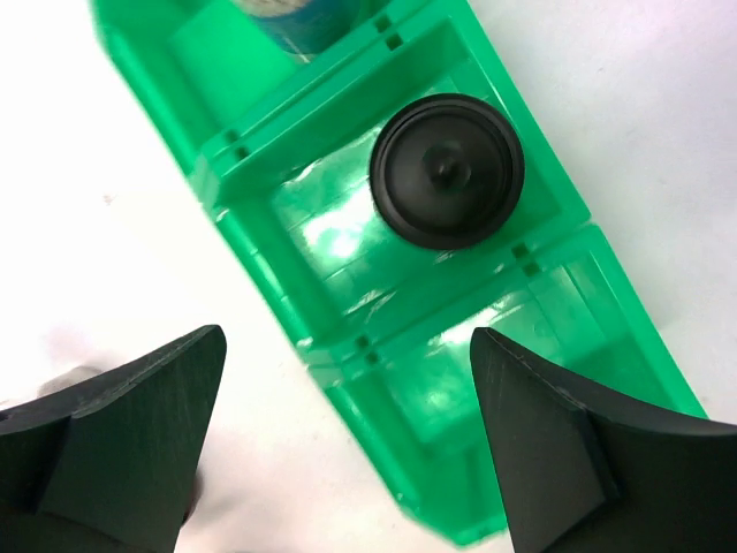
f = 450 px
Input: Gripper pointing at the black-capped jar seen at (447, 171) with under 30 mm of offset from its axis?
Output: No.
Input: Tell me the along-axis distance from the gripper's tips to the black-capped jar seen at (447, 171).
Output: 5.9 cm.
